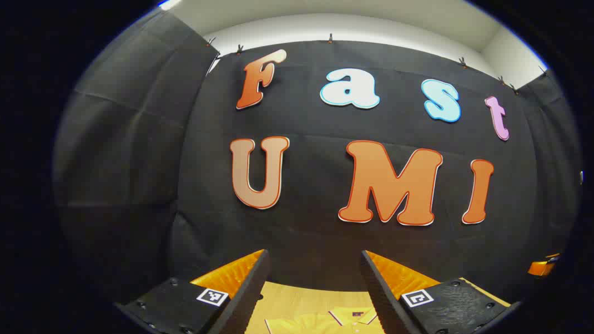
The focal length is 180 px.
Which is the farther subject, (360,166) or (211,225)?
(211,225)

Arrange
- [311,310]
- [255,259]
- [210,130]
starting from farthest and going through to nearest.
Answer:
[210,130] → [311,310] → [255,259]

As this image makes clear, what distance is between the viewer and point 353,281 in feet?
1.833

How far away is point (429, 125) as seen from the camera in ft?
1.691

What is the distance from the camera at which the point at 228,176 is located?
71.2 centimetres

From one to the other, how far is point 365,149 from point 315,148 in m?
0.177

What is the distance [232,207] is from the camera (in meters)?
0.694

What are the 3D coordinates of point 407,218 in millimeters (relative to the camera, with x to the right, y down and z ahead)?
(389, 206, 514)

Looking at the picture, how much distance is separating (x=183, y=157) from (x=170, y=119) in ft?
0.746

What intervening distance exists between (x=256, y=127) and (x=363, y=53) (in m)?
0.618

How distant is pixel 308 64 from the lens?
67.5 centimetres

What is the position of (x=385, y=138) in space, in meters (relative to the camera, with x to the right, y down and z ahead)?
(0.310, -0.118, 0.566)

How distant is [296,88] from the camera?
670mm

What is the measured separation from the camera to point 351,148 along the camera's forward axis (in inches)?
23.10

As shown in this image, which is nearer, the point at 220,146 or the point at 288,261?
the point at 288,261

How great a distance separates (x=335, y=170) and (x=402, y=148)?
26.0cm

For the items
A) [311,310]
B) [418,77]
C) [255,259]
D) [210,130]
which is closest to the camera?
[255,259]

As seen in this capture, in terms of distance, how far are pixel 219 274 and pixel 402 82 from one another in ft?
2.690

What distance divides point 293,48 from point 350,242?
1.022m

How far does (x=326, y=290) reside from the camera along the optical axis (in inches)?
22.96

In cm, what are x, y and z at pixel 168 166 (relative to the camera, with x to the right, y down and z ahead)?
(-60.2, -1.3, 67.0)

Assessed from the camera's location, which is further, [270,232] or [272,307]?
[270,232]

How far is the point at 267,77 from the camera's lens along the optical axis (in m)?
0.711
